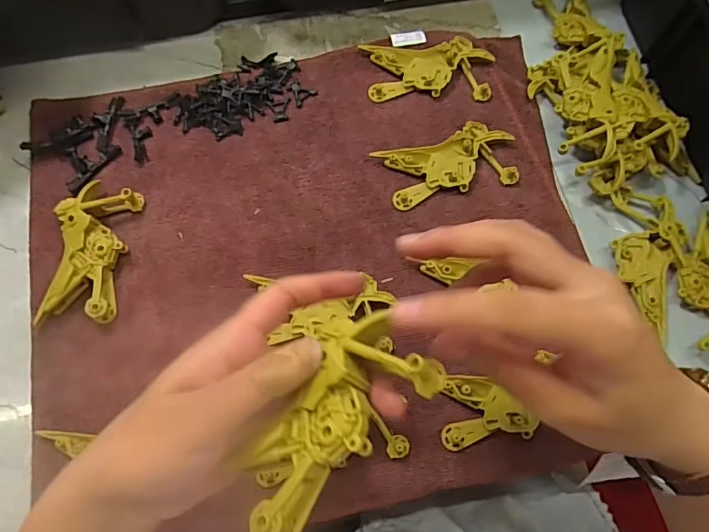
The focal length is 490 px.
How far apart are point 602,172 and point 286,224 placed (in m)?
0.240

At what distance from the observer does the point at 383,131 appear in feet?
1.267

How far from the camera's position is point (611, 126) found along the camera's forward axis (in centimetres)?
34.9

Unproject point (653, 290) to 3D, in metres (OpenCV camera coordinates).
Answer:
(0.211, 0.017, 0.345)

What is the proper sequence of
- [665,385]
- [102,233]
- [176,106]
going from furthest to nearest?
[176,106]
[102,233]
[665,385]

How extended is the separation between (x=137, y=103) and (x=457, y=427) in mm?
340

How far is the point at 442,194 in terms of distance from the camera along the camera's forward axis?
1.216 ft

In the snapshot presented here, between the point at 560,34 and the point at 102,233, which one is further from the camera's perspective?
the point at 560,34

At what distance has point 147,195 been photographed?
36.7 centimetres

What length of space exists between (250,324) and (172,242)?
0.565 feet

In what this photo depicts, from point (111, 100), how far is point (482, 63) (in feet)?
0.975

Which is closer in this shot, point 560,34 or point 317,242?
point 317,242

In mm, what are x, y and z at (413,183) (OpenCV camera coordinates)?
(44, -62, 369)

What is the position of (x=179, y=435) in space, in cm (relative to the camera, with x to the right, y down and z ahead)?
(-6.7, 6.5, 18.9)

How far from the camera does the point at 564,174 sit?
383 mm

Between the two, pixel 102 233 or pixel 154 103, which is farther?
pixel 154 103

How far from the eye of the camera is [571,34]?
1.317 ft

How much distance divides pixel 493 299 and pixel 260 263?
215 millimetres

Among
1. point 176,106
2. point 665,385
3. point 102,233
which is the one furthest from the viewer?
point 176,106

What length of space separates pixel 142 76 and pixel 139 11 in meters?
0.049

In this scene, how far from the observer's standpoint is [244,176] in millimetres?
373

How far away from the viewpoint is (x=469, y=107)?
1.289ft

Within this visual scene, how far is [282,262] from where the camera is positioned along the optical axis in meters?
0.354
